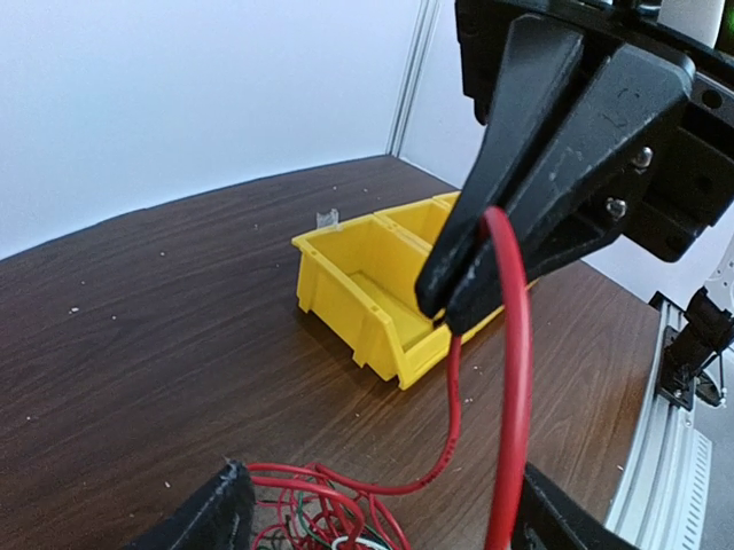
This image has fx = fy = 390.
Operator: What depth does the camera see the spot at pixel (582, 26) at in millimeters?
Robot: 74mm
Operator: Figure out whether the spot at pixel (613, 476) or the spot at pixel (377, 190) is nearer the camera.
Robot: the spot at pixel (613, 476)
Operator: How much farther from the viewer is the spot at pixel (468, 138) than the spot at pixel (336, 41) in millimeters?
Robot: 181mm
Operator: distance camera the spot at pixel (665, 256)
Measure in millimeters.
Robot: 105mm
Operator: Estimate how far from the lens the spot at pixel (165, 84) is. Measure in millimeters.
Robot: 456mm
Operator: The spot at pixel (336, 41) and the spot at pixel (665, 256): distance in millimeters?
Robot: 720mm
